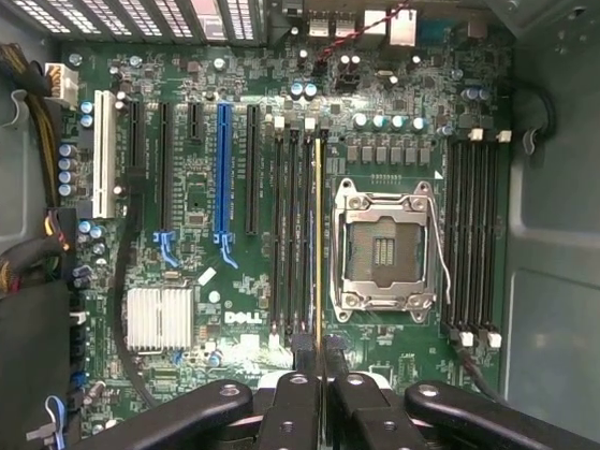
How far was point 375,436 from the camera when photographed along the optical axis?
82mm

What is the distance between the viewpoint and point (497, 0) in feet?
0.798

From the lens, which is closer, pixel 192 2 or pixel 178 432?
pixel 178 432

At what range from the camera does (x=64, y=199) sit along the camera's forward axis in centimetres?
29.4

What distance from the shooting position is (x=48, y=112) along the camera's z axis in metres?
0.275

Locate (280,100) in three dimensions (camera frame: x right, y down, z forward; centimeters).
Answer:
(-1.4, -8.9, 30.0)

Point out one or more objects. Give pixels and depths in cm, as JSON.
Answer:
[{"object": "motherboard", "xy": [221, 278], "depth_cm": 30.4}, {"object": "silver heatsink", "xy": [160, 316], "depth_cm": 29.8}]

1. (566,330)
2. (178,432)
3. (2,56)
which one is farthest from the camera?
(566,330)

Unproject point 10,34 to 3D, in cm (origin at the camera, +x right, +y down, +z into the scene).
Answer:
(-17.3, -11.3, 24.6)

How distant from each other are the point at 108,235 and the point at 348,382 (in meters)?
0.240

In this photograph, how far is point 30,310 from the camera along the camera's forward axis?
0.770ft

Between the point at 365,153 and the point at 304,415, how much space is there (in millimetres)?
234

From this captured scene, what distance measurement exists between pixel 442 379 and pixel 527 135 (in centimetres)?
18.5

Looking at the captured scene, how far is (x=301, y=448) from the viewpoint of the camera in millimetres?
77

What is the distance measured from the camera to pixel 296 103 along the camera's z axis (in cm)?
30.1

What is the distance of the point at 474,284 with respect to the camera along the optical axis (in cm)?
30.9

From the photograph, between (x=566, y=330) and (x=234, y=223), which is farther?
(x=234, y=223)

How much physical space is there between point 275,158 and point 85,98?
0.140 metres
